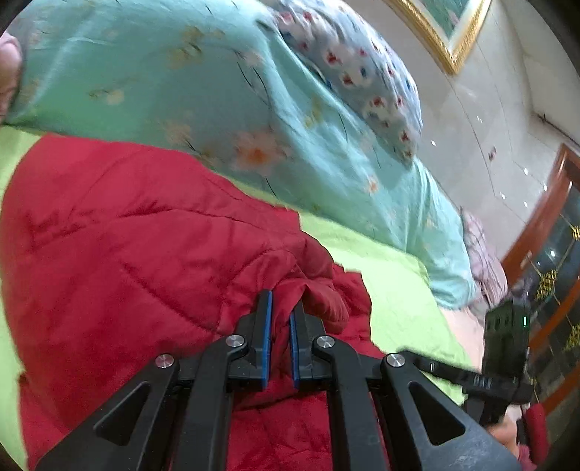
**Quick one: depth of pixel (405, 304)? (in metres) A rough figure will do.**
0.54 metres.

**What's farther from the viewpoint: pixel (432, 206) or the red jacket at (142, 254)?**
Pixel (432, 206).

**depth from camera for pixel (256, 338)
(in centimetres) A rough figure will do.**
8 centimetres.

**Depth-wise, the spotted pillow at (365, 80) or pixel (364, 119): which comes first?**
The spotted pillow at (365, 80).

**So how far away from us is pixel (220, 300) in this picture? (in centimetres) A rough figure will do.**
12 centimetres.

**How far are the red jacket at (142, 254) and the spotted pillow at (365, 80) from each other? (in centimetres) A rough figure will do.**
52 centimetres.

